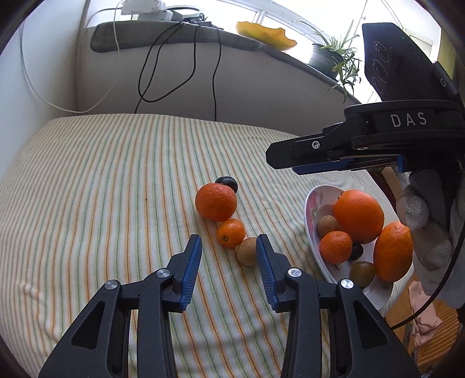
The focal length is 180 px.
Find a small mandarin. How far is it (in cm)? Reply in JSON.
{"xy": [231, 232], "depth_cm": 14.7}
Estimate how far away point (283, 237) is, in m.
0.182
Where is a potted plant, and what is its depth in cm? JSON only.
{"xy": [331, 55], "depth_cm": 38.7}
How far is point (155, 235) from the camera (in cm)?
14.3
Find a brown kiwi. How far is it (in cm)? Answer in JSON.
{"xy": [246, 251], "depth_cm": 13.8}
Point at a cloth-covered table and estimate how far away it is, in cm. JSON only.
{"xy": [101, 189], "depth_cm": 15.4}
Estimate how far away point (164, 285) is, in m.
0.070
